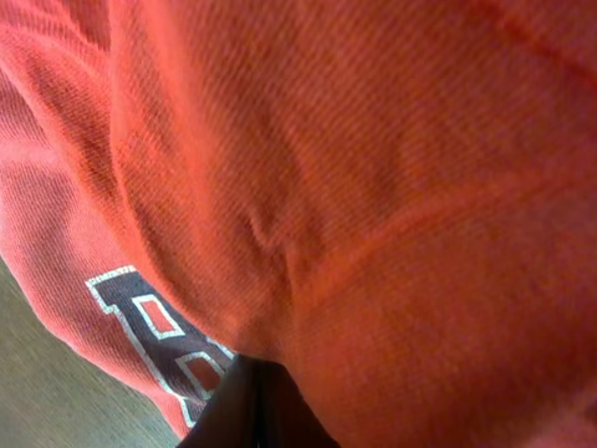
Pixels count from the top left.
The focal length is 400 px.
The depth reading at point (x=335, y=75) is 67 millimeters.
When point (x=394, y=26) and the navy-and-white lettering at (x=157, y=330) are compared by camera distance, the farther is the navy-and-white lettering at (x=157, y=330).
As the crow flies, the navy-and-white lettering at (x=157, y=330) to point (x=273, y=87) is 67 millimeters.
